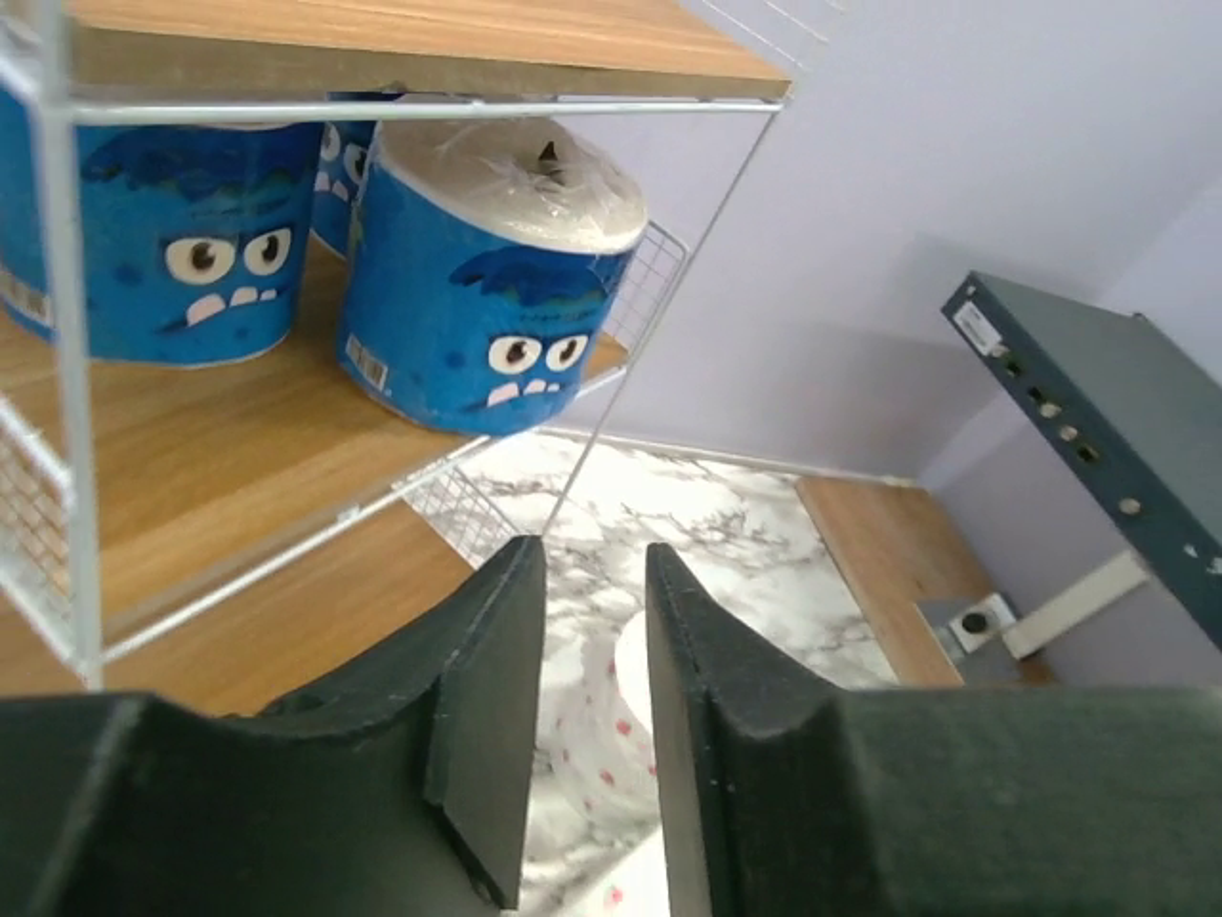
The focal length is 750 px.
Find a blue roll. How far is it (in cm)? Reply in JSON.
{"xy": [499, 230], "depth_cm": 25.9}
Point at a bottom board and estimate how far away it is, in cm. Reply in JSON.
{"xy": [371, 581], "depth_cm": 53.6}
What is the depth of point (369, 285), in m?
0.288
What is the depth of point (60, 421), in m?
0.250
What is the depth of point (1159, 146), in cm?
68.4
